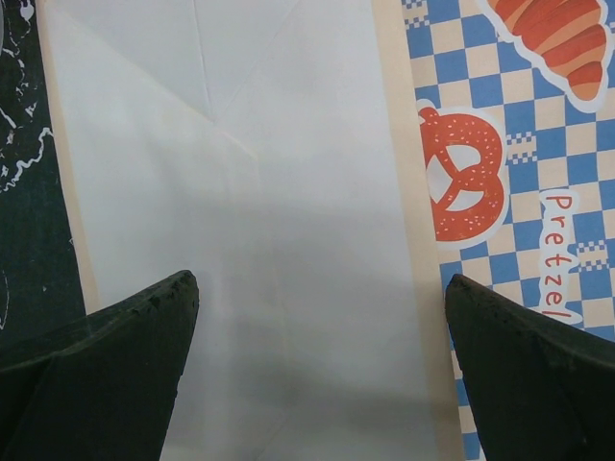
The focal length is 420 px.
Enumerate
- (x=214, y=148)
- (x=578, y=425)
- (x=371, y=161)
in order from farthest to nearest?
(x=214, y=148)
(x=371, y=161)
(x=578, y=425)

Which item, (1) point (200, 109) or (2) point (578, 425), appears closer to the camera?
(2) point (578, 425)

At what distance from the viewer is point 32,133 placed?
186 mm

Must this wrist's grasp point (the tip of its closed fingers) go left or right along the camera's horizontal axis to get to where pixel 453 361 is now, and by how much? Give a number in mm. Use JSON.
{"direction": "right", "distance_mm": 51}

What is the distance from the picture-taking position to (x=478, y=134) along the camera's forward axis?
15.8 centimetres

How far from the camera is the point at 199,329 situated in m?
0.184

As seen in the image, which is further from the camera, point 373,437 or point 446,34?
point 373,437

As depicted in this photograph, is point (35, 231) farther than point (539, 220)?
Yes

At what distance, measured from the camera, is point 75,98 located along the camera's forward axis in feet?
0.589

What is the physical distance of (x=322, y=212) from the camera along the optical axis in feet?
0.520

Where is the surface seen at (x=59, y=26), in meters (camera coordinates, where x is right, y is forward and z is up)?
(-0.106, 0.181, 0.087)

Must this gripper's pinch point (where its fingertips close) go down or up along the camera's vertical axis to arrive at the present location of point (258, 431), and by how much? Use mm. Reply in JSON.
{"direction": "down", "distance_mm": 70}

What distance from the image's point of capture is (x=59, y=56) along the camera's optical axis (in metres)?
0.180

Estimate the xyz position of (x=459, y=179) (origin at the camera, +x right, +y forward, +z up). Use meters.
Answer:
(0.060, 0.161, 0.020)

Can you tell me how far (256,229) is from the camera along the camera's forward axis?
17.3 cm

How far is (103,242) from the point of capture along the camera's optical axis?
18.3 cm

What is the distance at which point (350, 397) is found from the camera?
0.174 m

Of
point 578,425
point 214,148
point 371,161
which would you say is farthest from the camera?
point 214,148

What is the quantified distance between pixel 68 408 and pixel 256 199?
10.6 centimetres

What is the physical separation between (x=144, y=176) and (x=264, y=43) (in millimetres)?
75

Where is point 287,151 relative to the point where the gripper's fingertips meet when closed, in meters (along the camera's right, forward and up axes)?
(-0.012, 0.010, 0.049)

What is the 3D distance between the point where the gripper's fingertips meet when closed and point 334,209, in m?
0.028

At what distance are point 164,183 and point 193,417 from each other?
10.4 cm

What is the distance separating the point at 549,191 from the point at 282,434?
0.152m

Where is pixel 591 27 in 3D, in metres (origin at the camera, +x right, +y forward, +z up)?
(0.106, 0.149, 0.076)

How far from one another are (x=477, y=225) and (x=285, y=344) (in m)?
0.094
